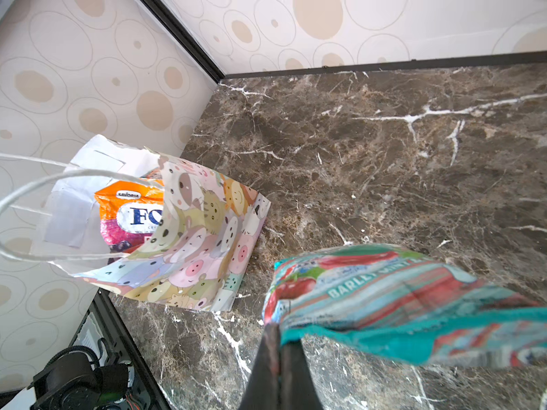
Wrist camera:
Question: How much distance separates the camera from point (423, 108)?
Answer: ~36.1 cm

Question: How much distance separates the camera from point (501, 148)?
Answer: ~28.7 cm

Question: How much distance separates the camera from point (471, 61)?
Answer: ~35.4 cm

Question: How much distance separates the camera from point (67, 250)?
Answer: ~32.2 cm

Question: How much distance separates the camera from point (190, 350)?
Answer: ~45.3 cm

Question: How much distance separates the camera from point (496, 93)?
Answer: ~31.1 cm

